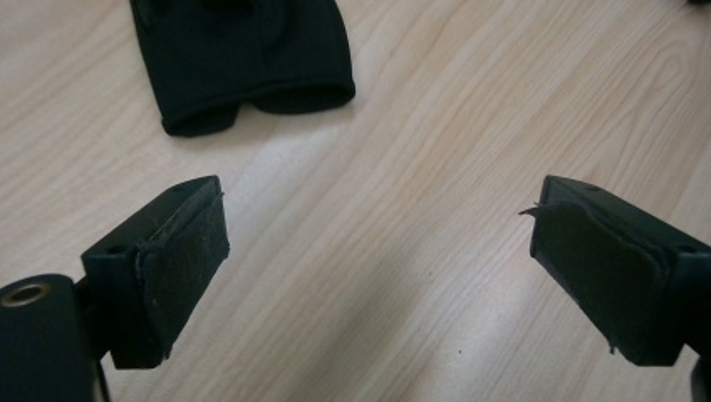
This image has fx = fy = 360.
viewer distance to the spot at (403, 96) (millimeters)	177
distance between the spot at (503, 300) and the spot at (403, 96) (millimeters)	103
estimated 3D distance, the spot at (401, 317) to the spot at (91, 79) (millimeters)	171
